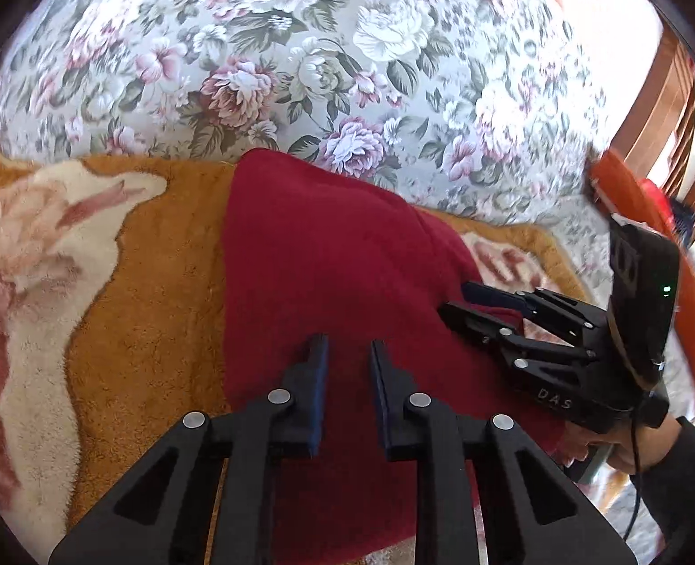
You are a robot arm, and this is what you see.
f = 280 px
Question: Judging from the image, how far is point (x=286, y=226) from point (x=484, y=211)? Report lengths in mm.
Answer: 373 mm.

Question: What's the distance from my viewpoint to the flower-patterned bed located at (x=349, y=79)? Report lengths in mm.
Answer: 256 mm.

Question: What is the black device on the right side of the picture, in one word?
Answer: Gripper

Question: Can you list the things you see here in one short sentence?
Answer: I see a dark red piece of cloth, an orange-brown and cream plush blanket, floral fabric, black grippers and part of a person's hand.

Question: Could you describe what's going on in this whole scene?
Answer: A dark red piece of fabric is being held up over a plush orange-brown blanket with cream patches. A hand on the right works a black gripper that pinches the cloth, while another pair of black jaws reaches in from the bottom. Behind it all is pale fabric printed with pink and white flowers and grey-green leaves.

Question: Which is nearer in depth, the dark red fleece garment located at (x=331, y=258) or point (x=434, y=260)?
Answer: The dark red fleece garment located at (x=331, y=258).

